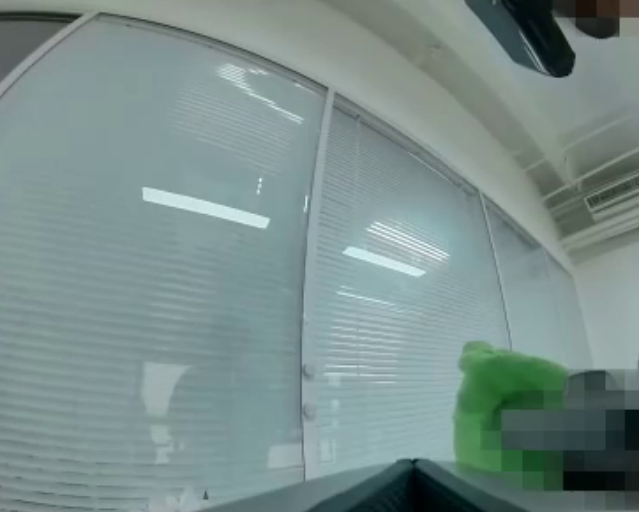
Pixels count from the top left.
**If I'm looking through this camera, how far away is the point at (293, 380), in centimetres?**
58.5 centimetres.

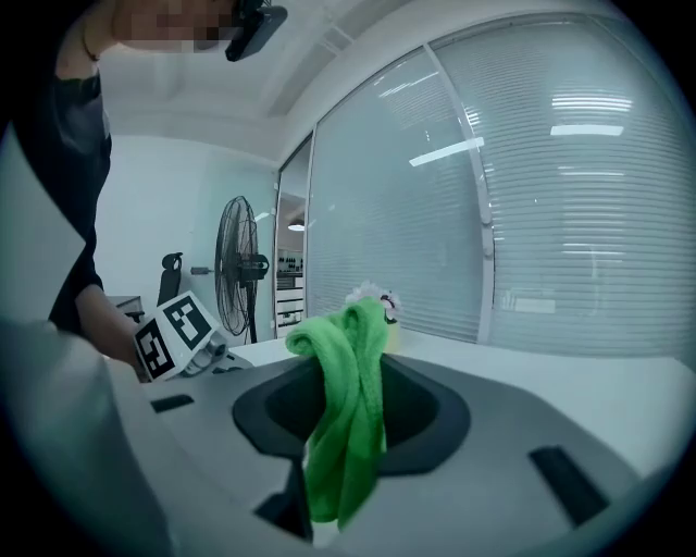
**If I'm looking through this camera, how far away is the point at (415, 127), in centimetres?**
54.3 centimetres.

